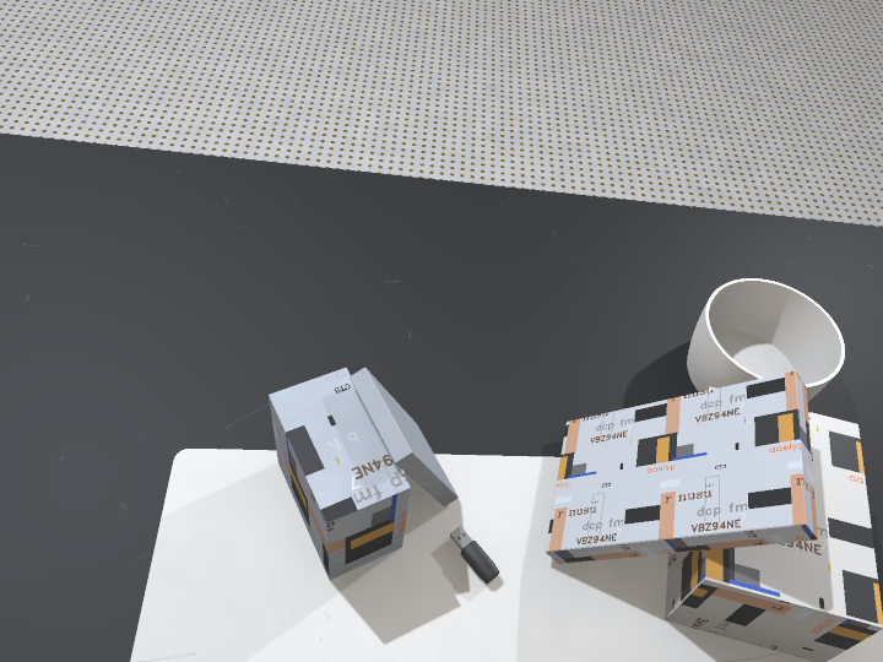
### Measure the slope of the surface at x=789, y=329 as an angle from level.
~83°

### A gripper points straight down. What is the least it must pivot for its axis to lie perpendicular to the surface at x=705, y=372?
~84°

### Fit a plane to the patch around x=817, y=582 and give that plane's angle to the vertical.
~90°

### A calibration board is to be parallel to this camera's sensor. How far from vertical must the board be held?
~51°

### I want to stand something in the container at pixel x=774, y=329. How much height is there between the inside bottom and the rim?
~0.051 m

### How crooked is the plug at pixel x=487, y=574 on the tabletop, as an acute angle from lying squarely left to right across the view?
~51°

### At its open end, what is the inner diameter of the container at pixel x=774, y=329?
~0.092 m

